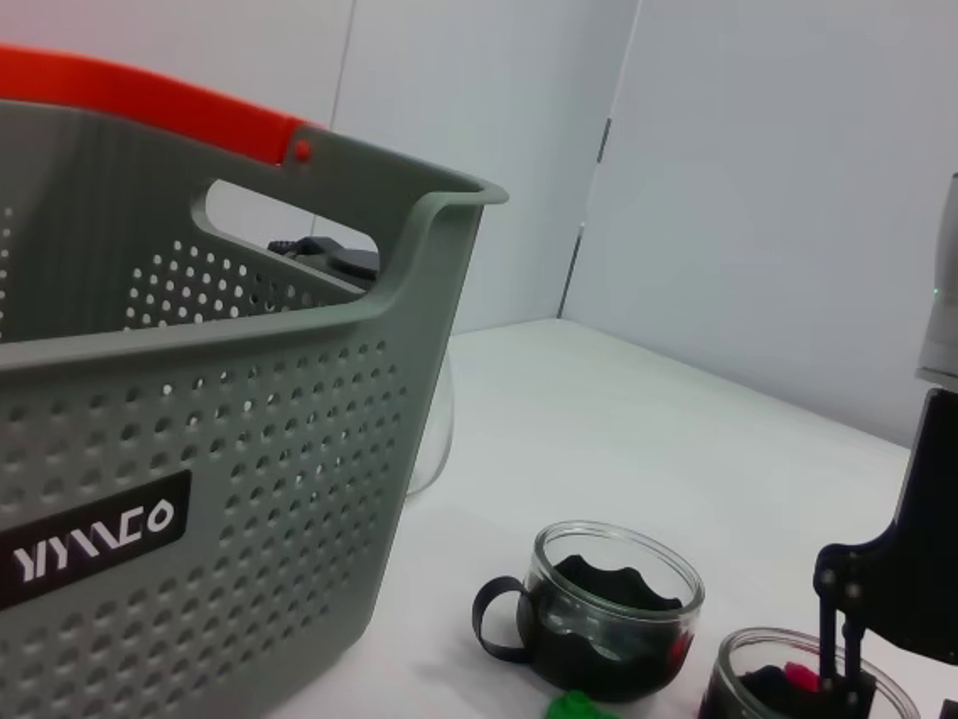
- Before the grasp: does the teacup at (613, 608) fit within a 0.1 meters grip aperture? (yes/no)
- yes
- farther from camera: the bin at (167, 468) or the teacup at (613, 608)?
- the teacup
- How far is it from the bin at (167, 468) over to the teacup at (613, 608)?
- 7.9 inches
